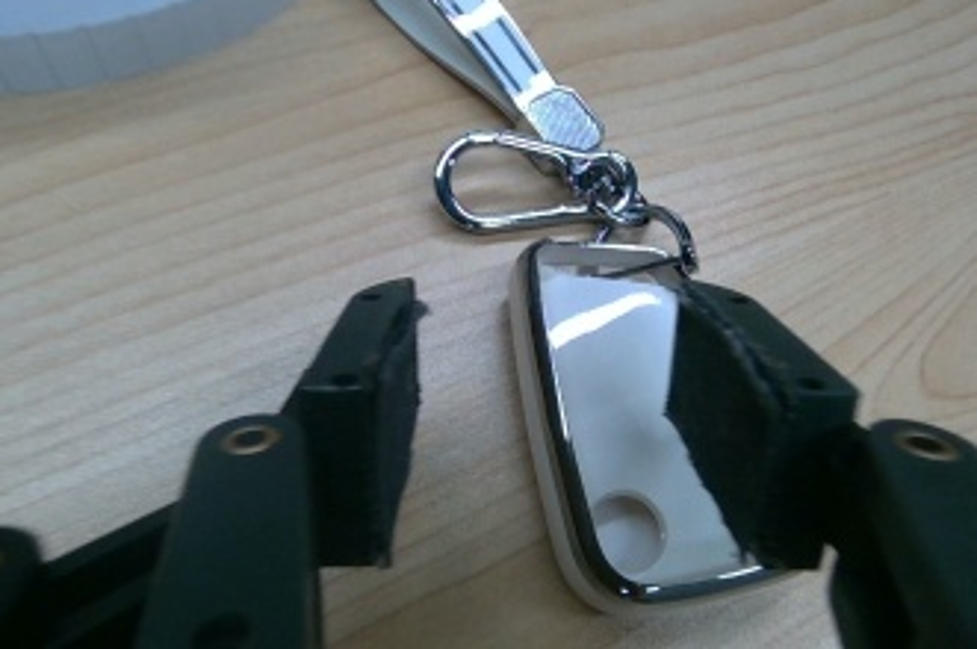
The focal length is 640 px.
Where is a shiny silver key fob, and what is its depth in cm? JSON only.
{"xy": [647, 553], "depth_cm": 10.0}
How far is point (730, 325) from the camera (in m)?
0.084
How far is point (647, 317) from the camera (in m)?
0.116
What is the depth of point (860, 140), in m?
0.176
